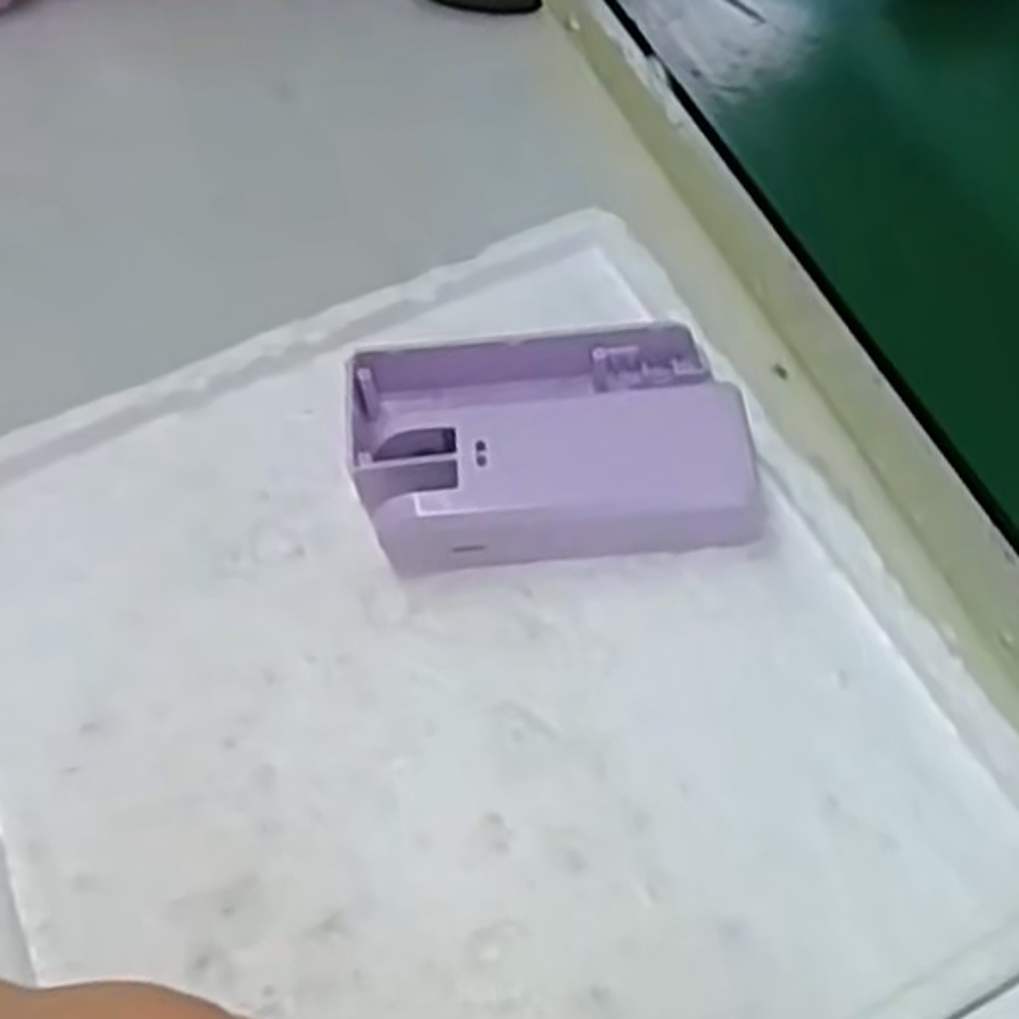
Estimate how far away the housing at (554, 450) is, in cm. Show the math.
Edge pixels: (348, 466), (750, 429)
Physical size ≈ 12.1 cm
Size in the image = √((750 − 348)² + (466 − 429)²) = 404 px
Focal length ≈ 1300 px
Distance from the camera = focal length × physical size ÷ size in the image = 1300 × 12.1 ÷ 404 = 38.9 cm
